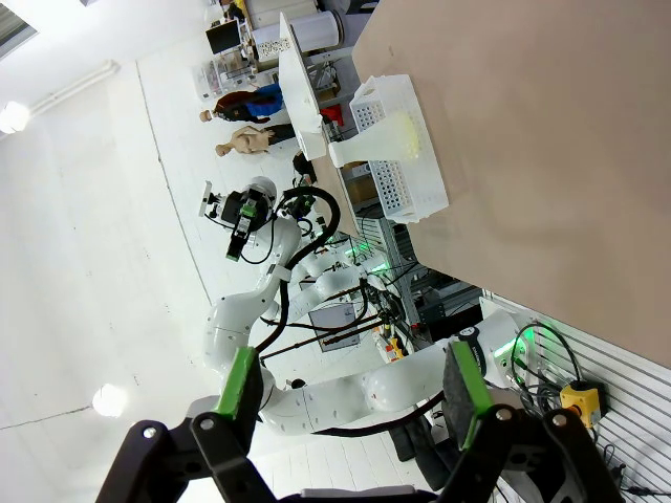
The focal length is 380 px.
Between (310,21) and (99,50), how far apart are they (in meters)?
2.588

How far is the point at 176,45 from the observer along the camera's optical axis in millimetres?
3968

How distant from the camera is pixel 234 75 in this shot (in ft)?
13.820

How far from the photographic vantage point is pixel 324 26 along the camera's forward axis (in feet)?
10.767

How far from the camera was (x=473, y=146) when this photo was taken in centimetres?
54.7

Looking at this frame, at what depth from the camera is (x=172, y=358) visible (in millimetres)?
4296

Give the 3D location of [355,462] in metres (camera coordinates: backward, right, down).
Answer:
(-3.088, 0.154, 1.832)

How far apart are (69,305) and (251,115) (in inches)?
125.99

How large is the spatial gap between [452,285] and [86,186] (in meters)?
4.183

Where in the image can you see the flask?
(387, 139)

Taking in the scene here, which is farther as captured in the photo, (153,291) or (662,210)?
(153,291)

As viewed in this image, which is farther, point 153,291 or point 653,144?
point 153,291

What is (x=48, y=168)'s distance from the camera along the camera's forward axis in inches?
143.26

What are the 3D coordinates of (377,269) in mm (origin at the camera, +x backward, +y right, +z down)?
(-1906, 197, 55)

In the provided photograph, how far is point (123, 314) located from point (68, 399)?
1.509m

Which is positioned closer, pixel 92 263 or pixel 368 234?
pixel 368 234

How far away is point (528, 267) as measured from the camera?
1.667 feet

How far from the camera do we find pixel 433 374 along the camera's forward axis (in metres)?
0.771
